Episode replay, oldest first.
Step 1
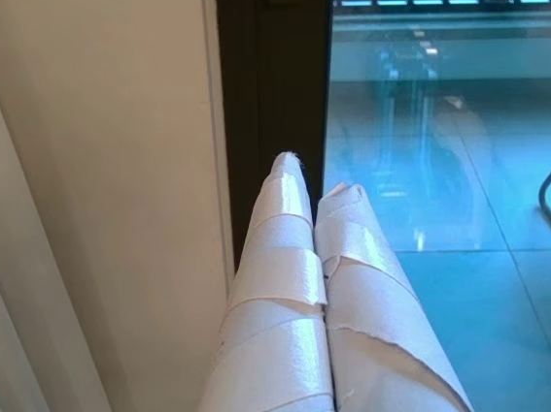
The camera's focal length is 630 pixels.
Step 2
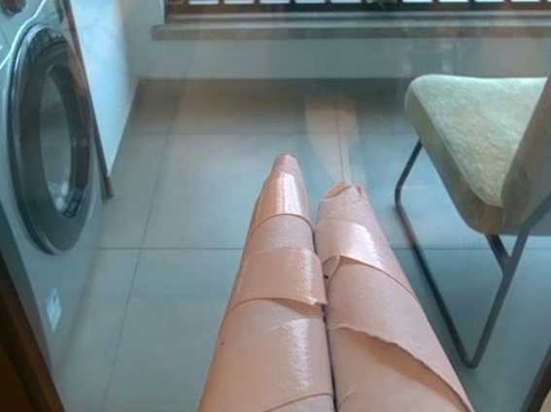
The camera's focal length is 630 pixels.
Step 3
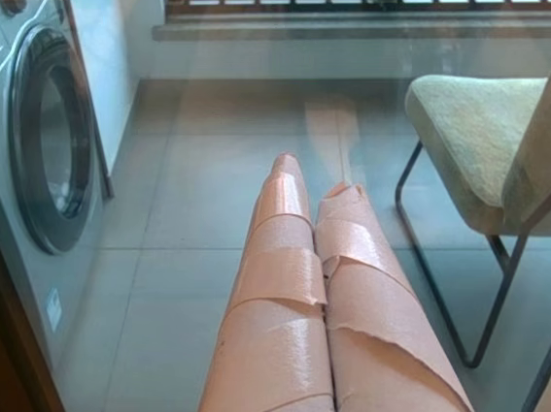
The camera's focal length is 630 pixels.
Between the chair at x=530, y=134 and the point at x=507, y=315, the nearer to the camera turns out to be the chair at x=530, y=134.
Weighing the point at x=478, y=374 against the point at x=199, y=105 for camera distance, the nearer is the point at x=199, y=105.
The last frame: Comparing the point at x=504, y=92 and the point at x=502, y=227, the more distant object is the point at x=502, y=227.
